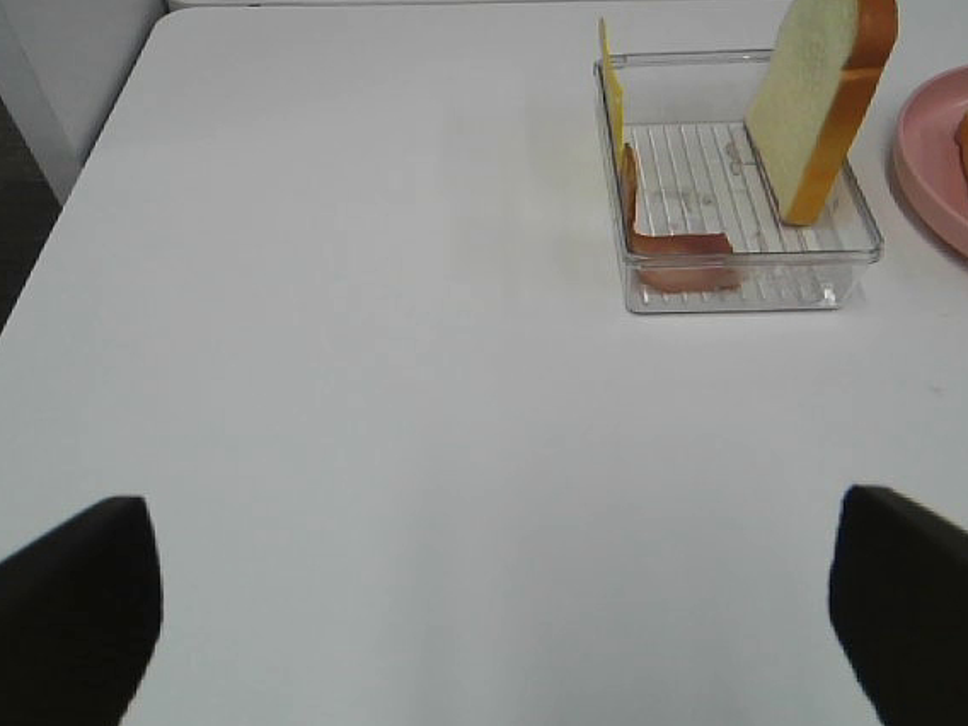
| gap fingertips the top bread slice at <841, 26> | 16.4 inches |
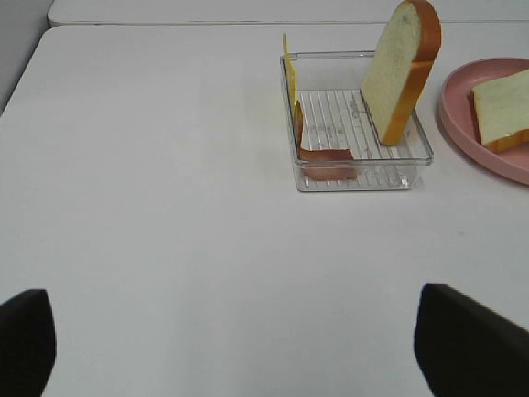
| gap fingertips the top bread slice at <410, 41> | 16.4 inches |
